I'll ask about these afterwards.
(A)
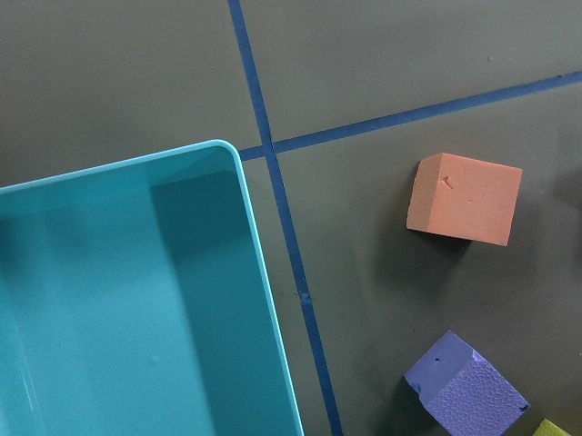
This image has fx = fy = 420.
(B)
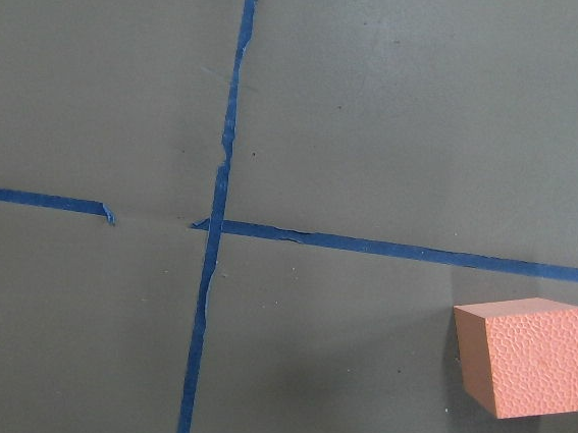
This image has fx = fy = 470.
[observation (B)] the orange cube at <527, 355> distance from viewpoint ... 27.9 centimetres.
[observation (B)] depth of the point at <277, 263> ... 35.1 centimetres.
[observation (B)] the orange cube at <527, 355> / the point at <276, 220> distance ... 18.5 centimetres.
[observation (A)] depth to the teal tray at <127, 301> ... 36.9 centimetres.
